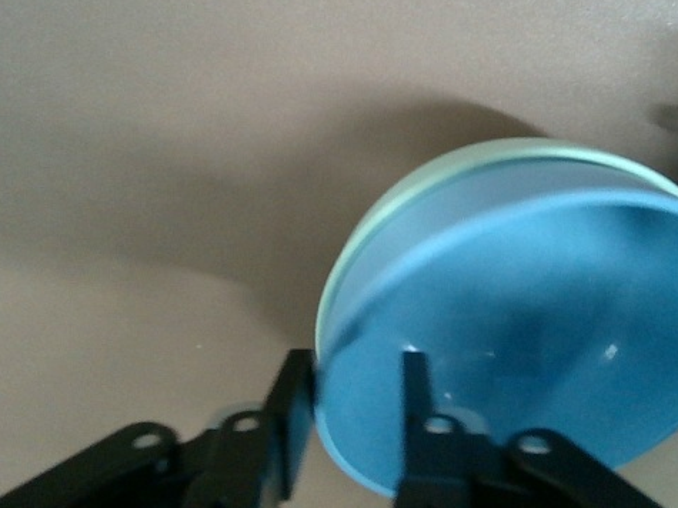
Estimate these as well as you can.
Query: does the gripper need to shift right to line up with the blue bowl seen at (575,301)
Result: Yes.
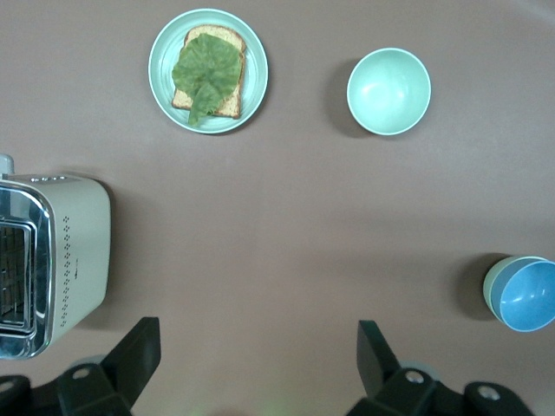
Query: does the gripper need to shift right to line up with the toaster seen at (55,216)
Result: No.
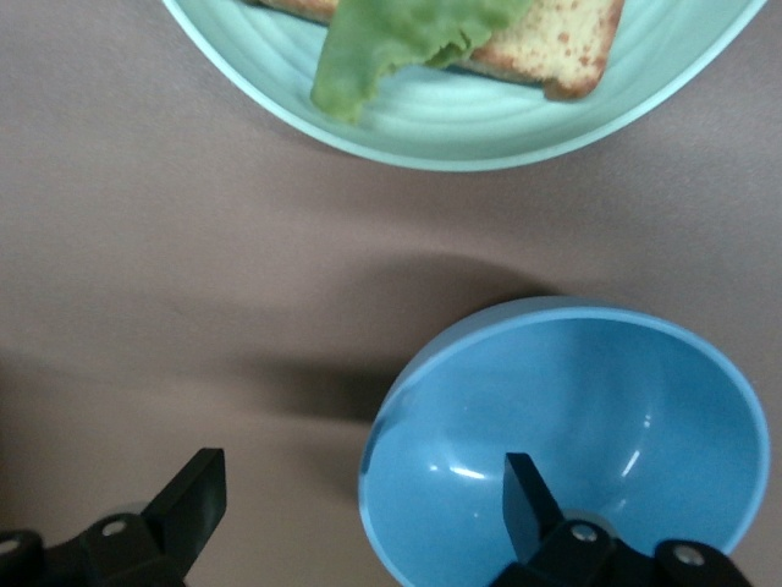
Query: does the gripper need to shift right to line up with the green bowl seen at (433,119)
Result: Yes.
